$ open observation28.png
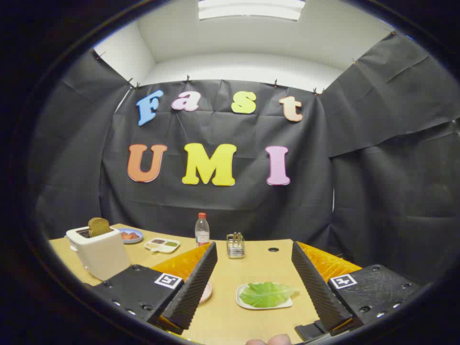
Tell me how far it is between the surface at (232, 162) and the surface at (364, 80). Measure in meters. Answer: 1.104 metres
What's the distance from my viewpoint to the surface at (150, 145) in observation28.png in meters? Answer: 1.025 metres
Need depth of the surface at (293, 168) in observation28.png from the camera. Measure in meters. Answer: 1.005 metres
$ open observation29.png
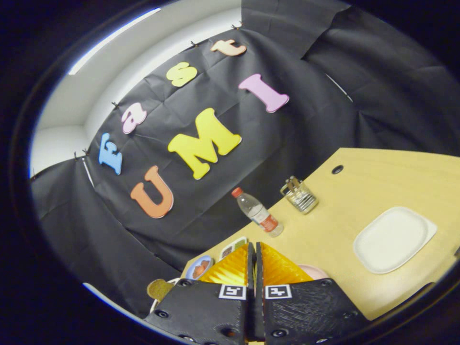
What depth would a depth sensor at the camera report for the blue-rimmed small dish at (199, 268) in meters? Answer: 0.585 metres
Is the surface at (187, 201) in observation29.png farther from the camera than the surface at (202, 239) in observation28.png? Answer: Yep
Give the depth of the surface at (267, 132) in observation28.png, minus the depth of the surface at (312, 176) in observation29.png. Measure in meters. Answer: 0.374 metres
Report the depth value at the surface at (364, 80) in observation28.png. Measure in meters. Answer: 0.479 metres
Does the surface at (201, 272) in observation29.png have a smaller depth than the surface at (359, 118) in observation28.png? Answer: Yep
